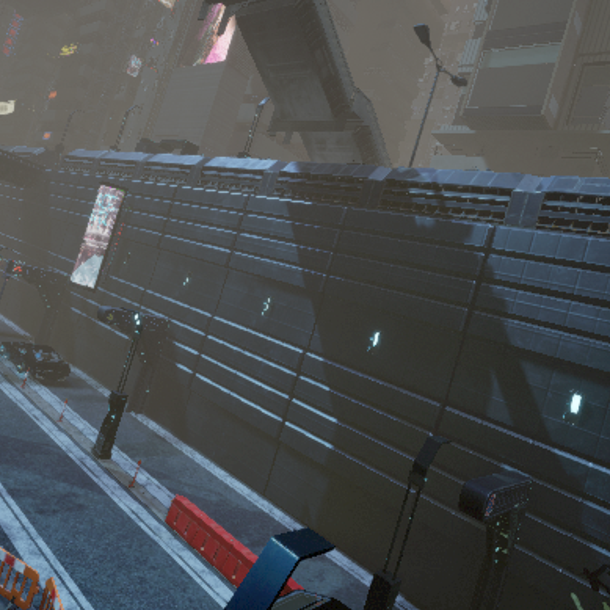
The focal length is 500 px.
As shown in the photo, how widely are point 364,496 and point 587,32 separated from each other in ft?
117

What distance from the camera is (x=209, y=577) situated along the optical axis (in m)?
13.8

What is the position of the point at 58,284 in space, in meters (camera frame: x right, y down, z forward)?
(-16.14, -1.39, 32.99)

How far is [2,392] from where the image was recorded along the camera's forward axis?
2268 cm

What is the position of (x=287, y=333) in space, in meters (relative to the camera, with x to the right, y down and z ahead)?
(-0.71, 1.14, 20.89)

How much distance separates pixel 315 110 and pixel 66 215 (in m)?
20.2

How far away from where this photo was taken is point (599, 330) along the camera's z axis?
1366 cm

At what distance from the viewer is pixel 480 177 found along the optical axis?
1745 centimetres

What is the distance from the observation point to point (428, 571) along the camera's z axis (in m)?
15.6

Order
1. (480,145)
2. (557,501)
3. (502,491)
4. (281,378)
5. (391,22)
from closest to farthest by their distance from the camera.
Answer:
(502,491) < (557,501) < (281,378) < (480,145) < (391,22)

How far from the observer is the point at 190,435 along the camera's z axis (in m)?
23.4

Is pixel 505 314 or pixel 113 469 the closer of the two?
pixel 505 314

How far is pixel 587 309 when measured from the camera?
45.7ft

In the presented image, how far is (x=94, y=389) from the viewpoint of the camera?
27.3m

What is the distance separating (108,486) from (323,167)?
15.2 meters

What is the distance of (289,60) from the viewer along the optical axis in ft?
80.9

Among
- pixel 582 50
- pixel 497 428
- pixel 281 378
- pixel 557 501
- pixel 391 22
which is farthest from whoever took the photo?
pixel 391 22

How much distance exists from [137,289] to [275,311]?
34.4ft

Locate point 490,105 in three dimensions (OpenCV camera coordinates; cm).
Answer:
(1327, -1430, 3528)

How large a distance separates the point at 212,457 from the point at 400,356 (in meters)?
10.0

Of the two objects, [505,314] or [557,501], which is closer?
[557,501]

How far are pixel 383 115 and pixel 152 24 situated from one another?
30.4 metres
